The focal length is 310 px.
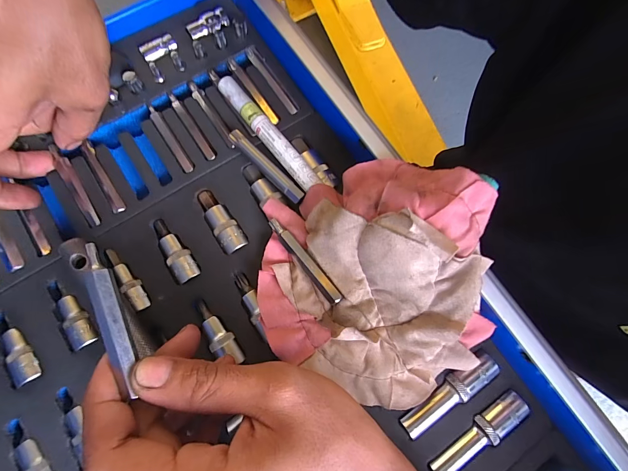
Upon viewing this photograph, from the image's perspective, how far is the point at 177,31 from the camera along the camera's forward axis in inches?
10.54

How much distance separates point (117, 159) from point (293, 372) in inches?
8.41

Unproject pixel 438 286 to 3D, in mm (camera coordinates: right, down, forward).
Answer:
(79, 32, 198)

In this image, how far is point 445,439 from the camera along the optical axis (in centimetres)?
21.0

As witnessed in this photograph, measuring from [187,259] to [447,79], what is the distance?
100.1 centimetres

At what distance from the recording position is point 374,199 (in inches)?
7.82

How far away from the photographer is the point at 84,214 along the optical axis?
234 millimetres

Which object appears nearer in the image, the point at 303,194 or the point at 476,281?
the point at 476,281

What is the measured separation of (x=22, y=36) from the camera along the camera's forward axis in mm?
158

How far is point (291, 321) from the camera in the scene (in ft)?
0.70

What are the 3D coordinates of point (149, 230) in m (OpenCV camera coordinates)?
(-0.123, -0.004, 0.235)

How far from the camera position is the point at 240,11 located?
276 mm

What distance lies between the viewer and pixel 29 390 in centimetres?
20.7

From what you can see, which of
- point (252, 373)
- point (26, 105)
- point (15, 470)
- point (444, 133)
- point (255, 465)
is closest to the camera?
point (255, 465)

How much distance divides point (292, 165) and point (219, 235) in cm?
7.5

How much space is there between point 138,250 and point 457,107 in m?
0.99

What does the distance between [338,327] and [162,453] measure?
4.81 inches

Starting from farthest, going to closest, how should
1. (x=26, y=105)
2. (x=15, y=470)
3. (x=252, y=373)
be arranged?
(x=15, y=470) > (x=26, y=105) > (x=252, y=373)

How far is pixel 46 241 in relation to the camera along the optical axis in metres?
0.23

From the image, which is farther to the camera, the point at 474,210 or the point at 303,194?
the point at 303,194

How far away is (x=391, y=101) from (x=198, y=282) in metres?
0.71

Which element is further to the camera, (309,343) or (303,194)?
(303,194)

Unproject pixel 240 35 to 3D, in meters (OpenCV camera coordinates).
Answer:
(-0.063, -0.172, 0.270)
